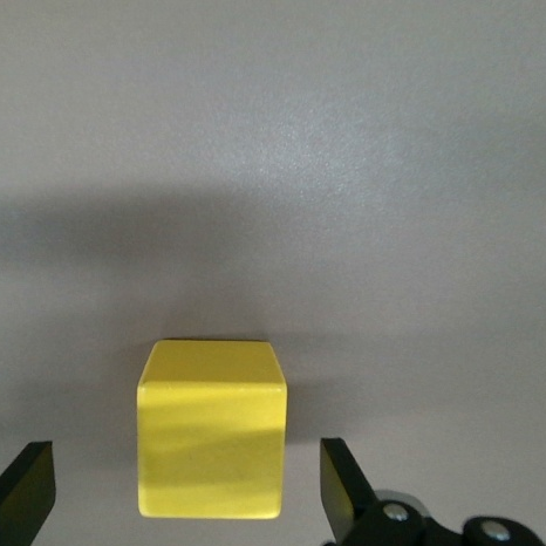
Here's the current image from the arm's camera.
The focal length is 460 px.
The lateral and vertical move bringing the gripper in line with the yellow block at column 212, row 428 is 9 mm right and 13 mm up.
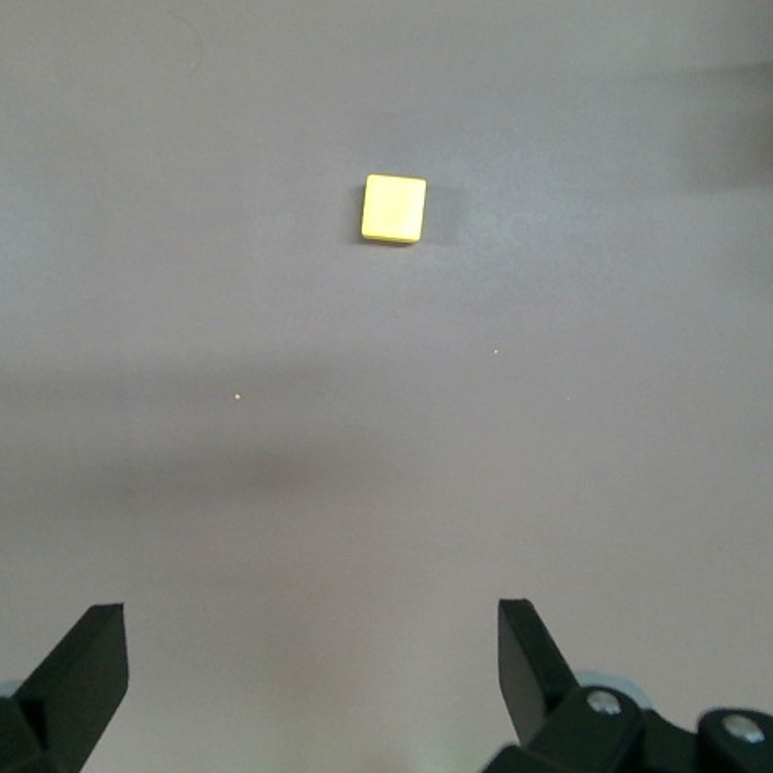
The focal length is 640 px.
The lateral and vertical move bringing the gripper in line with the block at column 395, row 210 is 49 mm right and 160 mm up.
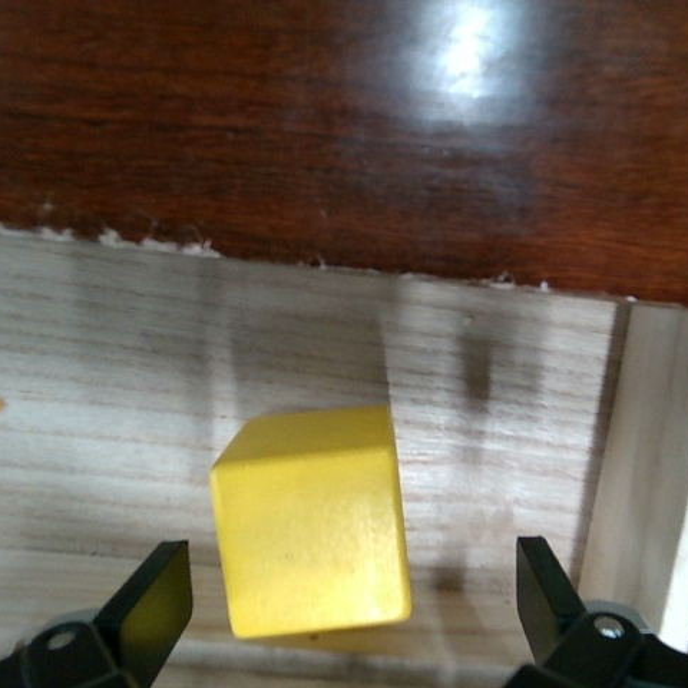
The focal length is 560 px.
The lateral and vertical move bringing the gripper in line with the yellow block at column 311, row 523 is 10 mm left and 15 mm up.
